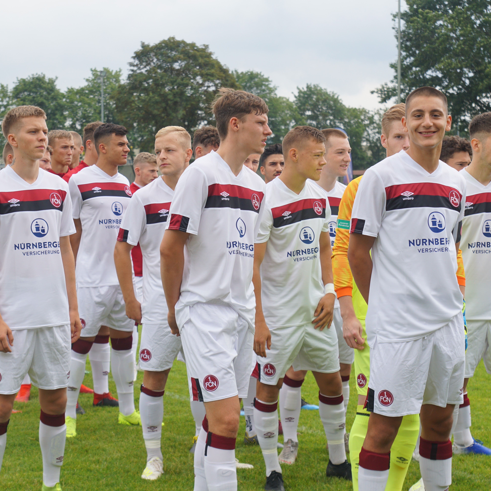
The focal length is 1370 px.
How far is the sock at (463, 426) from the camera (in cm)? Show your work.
Edges: (460, 407), (464, 447)
Actual span ≈ 21.5 cm
Span in the image = √((464 - 460)² + (447 - 407)²) = 40 px
Depth = focal length × actual span / span in the image = 1370 × 21.5 / 40 = 736.4 cm
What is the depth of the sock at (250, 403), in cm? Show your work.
Edges: (250, 376), (249, 438)
Actual span ≈ 34.6 cm
Span in the image = √((250 - 249)² + (438 - 376)²) = 62 px
Depth = focal length × actual span / span in the image = 1370 × 34.6 / 62 = 764.5 cm
